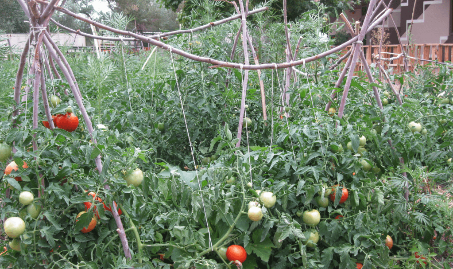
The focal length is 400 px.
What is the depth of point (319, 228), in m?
1.436
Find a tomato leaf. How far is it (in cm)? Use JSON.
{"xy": [260, 246], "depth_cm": 137.6}
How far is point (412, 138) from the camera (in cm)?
167.2
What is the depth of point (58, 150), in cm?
121.7
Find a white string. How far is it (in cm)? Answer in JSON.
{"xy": [191, 148], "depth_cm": 150.4}
